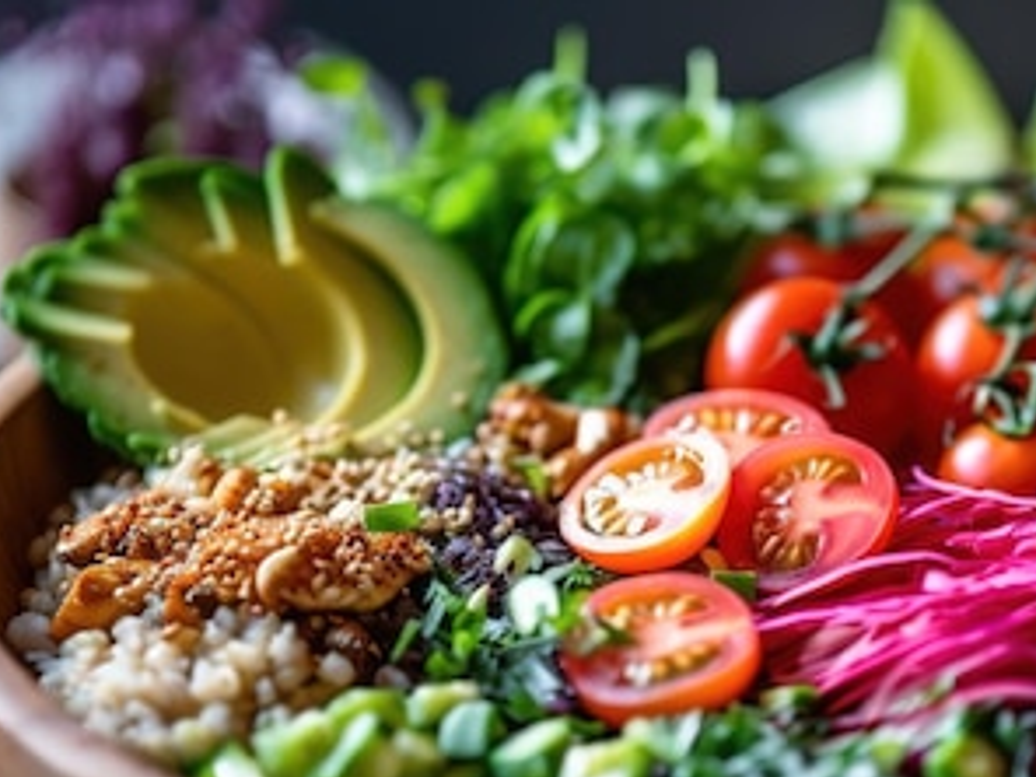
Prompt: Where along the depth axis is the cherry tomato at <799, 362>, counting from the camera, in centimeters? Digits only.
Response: 60.3

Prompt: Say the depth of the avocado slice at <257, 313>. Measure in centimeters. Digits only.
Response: 61.4

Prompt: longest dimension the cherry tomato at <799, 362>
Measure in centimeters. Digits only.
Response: 3.3

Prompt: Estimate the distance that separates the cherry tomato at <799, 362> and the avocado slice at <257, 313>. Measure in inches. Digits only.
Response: 3.7

